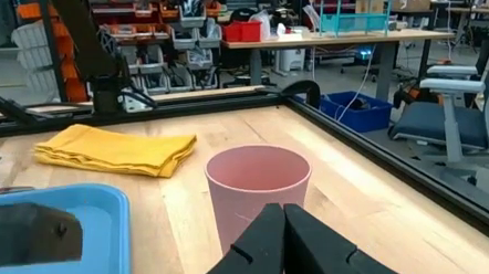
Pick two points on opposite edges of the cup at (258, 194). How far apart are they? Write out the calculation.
Real size ≈ 7.1 cm
Edges: (213, 204), (307, 184)
Size in the image = sqrt((307 - 213)^2 + (204 - 184)^2) = 96 px
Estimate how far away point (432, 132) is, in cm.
173.9
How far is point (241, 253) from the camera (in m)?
0.071
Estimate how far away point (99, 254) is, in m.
0.347
